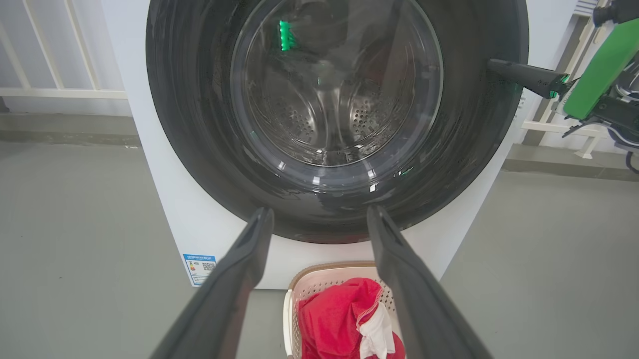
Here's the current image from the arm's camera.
Estimate the camera's range to point (x=152, y=235). (in mm)
Answer:
704
Is distance camera to point (x=337, y=337) smaller than 1000 millimetres? (Y/N)
Answer:
Y
Which sits in front relative to the camera, point (x=155, y=156) or point (x=115, y=317)?
Answer:
point (x=155, y=156)
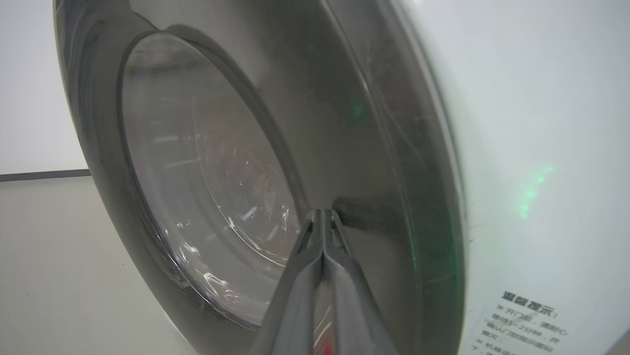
Estimate the camera's range to point (x=83, y=241). (in mm)
Answer:
830
Is distance camera to point (x=118, y=296) smaller than 500 millimetres? (Y/N)
Answer:
N
Which sits in front relative to the camera, point (x=570, y=319) or point (x=95, y=315)?
Answer:
point (x=570, y=319)
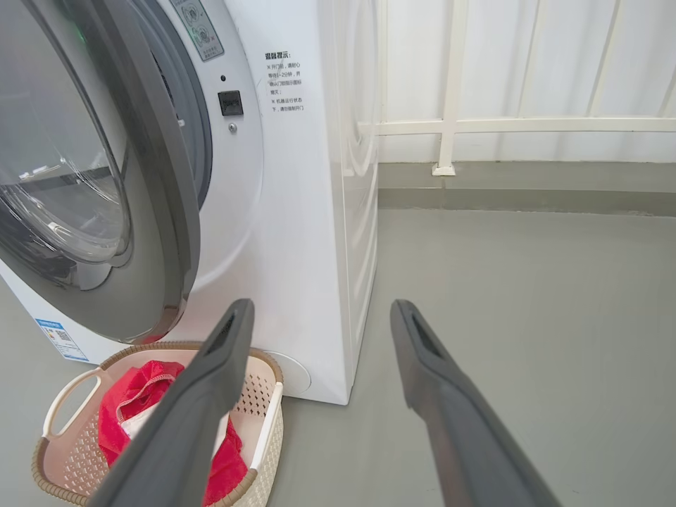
Estimate the camera's range to point (x=462, y=271). (in mm)
Answer:
835
Is distance camera to point (x=415, y=218) smaller than 800 millimetres? (Y/N)
Answer:
N
Which sits in front relative to the camera, point (x=282, y=180) or point (x=462, y=338)?
Answer:
point (x=282, y=180)
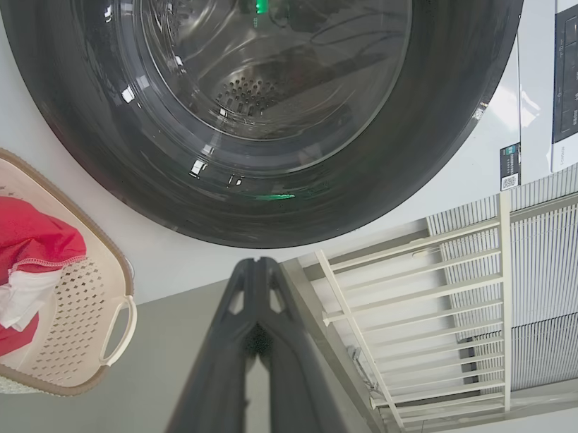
Estimate the camera's range to point (x=56, y=2). (in mm)
Answer:
289
Is distance camera to point (x=483, y=324) smaller than 890 millimetres? (Y/N)
Answer:
N
Which sits in front relative to the camera, point (x=408, y=282) or point (x=477, y=369)?
Answer:
point (x=408, y=282)
